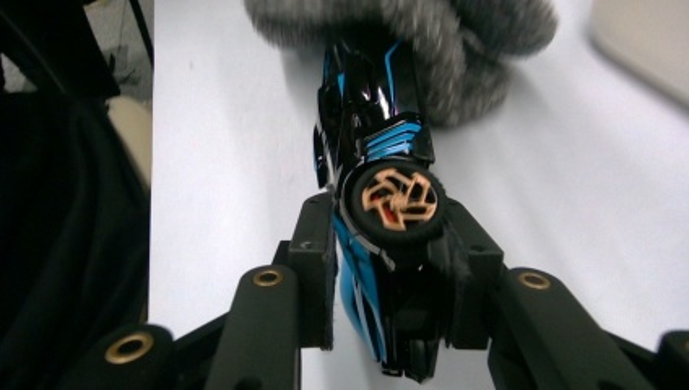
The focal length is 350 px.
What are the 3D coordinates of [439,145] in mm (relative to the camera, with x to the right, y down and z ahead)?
(47, -24, 173)

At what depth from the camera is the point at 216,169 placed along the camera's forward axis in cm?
17.7

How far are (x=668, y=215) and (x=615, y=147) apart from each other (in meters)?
0.037

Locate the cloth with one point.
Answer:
(454, 41)

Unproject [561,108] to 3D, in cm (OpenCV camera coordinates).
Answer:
(11.0, -4.4, 17.7)

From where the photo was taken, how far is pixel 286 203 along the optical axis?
0.536 ft

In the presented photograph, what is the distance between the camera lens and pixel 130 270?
0.253m

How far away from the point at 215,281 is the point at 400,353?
0.095 meters

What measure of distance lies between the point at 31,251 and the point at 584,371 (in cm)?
29.1

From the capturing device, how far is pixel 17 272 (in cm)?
21.4

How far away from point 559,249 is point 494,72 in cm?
9.3

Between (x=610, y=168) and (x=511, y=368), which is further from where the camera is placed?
(x=610, y=168)

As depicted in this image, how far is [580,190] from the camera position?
15.3 centimetres

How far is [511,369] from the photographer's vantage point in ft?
0.198

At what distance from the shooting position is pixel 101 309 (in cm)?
23.5

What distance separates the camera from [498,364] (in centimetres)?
6.5

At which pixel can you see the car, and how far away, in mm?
(382, 212), 80 mm

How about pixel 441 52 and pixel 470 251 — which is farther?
pixel 441 52
